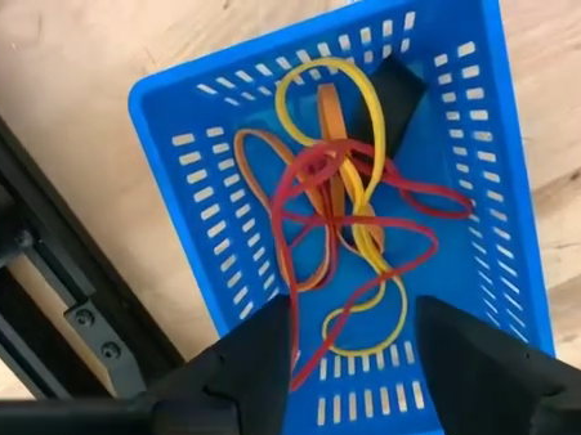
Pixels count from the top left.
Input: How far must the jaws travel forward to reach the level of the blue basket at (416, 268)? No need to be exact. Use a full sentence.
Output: The approach-axis offset between the TCP and the blue basket at (416, 268) is 0.08 meters.
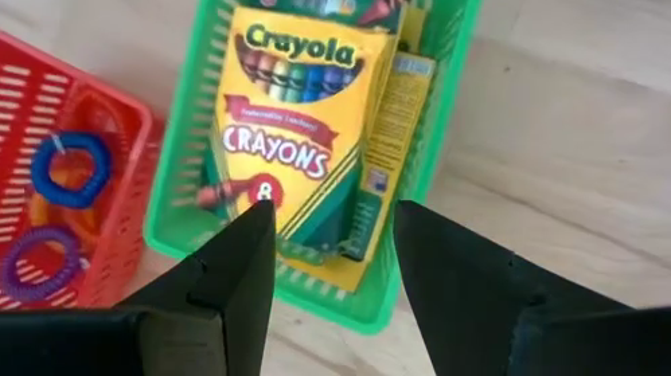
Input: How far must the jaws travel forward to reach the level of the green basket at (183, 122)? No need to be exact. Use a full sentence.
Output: The approach-axis offset between the TCP and the green basket at (183, 122) is 0.08 meters.
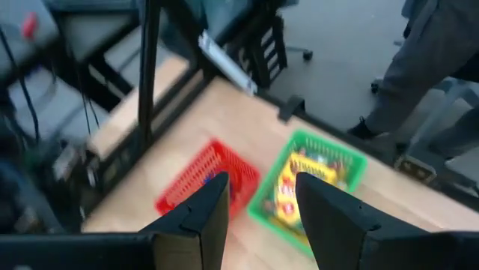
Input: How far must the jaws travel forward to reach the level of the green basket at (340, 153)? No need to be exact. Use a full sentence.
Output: The approach-axis offset between the TCP and the green basket at (340, 153) is 0.22 meters.
